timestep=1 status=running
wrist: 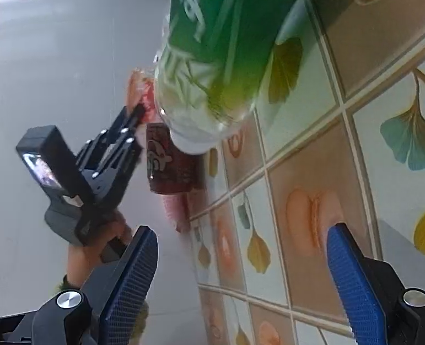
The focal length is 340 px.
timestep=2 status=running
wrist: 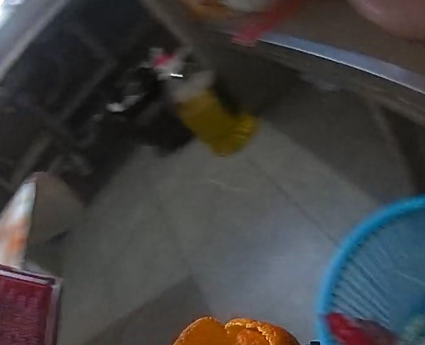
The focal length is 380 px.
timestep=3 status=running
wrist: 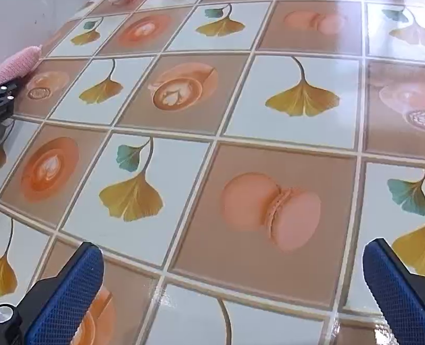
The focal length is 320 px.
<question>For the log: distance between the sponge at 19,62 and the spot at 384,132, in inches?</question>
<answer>14.7in.</answer>
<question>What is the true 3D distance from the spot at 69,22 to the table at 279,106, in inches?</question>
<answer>13.7in.</answer>
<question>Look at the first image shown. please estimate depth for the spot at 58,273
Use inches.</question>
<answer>21.1in.</answer>
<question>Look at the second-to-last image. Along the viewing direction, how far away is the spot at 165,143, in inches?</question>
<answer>51.2in.</answer>
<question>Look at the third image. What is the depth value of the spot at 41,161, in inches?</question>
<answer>8.9in.</answer>
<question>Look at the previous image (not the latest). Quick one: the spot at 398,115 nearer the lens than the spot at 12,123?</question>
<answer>Yep.</answer>
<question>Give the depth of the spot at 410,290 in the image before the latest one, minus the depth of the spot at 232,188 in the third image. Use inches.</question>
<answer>9.5in.</answer>
